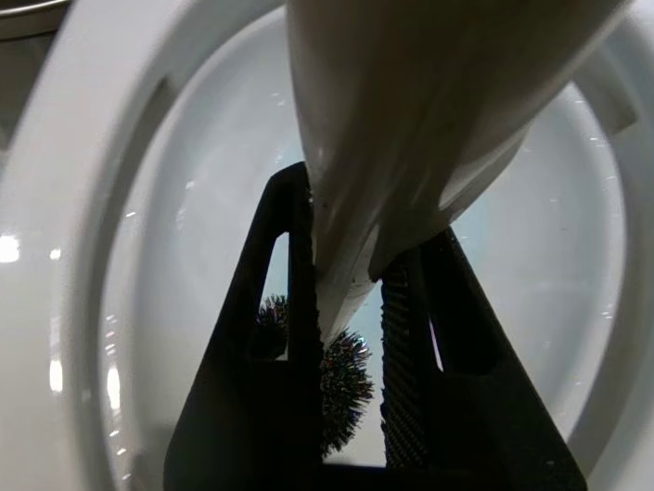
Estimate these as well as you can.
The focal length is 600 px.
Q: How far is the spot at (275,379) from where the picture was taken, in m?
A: About 0.082 m.
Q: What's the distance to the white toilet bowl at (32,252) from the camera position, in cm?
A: About 25.2 cm.
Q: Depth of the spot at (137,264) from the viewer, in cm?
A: About 31.9 cm.
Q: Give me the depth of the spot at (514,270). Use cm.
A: About 40.8 cm.
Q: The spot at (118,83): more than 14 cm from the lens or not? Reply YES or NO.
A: YES.
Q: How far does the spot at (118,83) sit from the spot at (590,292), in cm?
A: About 29.0 cm.
